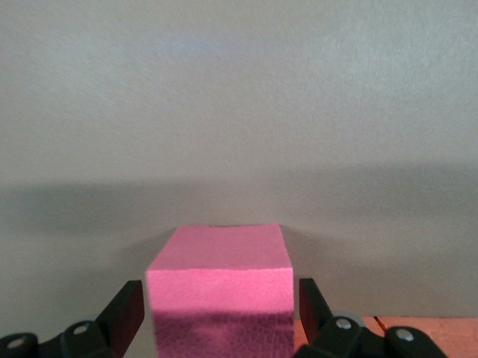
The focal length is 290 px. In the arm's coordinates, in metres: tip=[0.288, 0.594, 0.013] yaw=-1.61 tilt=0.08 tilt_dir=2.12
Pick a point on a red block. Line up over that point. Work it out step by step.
Red block: at (218, 287)
Where the gripper would land: (221, 285)
Error right in the image: about 0.004 m
Error up in the image: about 0.020 m
Image right, in the arm's axes = (cos(yaw), sin(yaw)) = (cos(-1.61), sin(-1.61)) = (-0.039, -0.999)
Image up, in the arm's axes = (-sin(yaw), cos(yaw)) = (0.999, -0.039)
Move = error right * image right + error up * image up = 0.004 * (-0.039, -0.999) + 0.020 * (0.999, -0.039) = (0.020, -0.005) m
Goal = tip + move = (0.288, 0.594) + (0.020, -0.005) = (0.308, 0.589) m
Length of the move = sqrt(0.020^2 + (-0.005)^2) = 0.021 m
Already lined up (within 0.02 m)? 0.021 >= 0.02, so no
